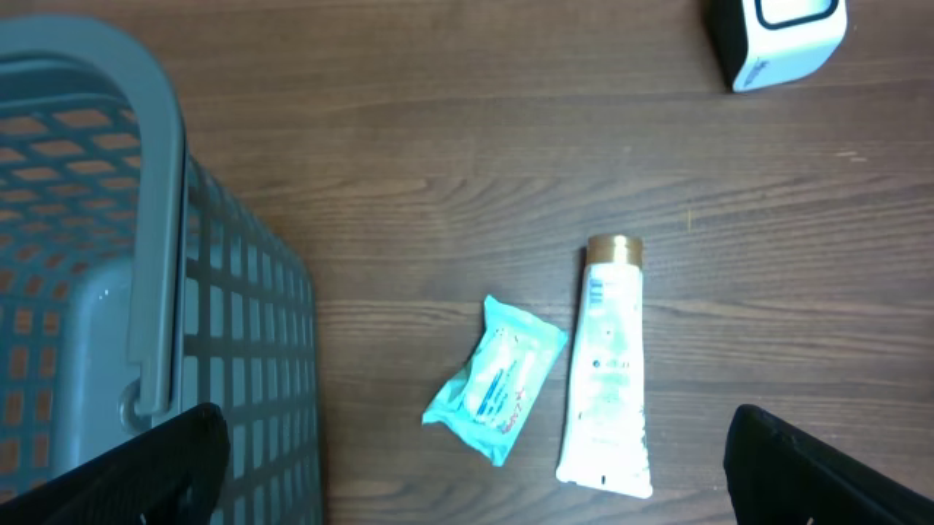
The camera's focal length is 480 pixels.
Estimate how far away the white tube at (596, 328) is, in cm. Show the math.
True span ≈ 21.0 cm
Edge pixels: (593, 238), (604, 489)
Span in the image = √((604 − 593)² + (489 − 238)²) = 251 px
Distance = focal length × true span / span in the image = 480 × 21.0 / 251 = 40.2 cm
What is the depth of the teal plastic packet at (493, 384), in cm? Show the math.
True span ≈ 12.2 cm
Edge pixels: (463, 440), (530, 315)
Span in the image = √((530 − 463)² + (440 − 315)²) = 142 px
Distance = focal length × true span / span in the image = 480 × 12.2 / 142 = 41.2 cm
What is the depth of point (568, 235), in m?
0.455
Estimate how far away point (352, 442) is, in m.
0.430
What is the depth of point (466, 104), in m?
0.490
